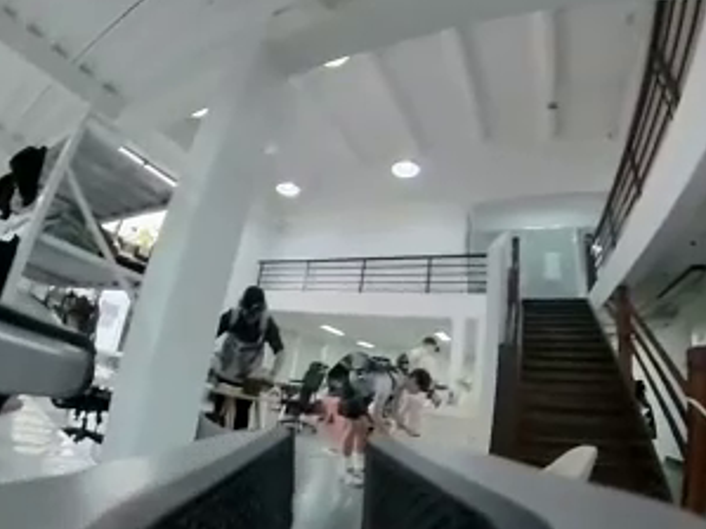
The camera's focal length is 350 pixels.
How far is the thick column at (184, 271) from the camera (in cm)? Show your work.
Real size ≈ 30.1 cm
Endpoints: (151, 262), (228, 283)
Size in pixels = √((228 - 151)² + (283 - 262)²) = 80 px
Distance = focal length × real size / size in pixels = 350 × 30.1 / 80 = 131.7 cm
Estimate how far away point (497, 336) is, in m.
2.371
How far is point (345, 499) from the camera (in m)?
2.542
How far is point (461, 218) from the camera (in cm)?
626.4
